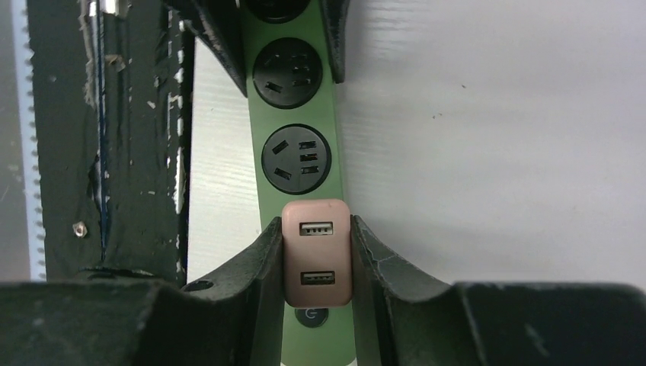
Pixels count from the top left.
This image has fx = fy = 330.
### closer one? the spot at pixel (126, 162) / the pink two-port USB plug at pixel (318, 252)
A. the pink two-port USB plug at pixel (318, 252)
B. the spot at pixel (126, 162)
A

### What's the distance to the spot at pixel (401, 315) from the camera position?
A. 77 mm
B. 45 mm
B

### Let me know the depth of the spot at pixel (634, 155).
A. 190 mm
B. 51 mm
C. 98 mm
A

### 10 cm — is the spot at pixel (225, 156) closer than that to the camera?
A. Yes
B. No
B

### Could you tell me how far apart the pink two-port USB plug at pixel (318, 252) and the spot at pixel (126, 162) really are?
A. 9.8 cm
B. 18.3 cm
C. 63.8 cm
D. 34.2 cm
B

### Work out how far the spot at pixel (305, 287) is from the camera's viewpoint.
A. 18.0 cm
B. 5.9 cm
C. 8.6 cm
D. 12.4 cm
D

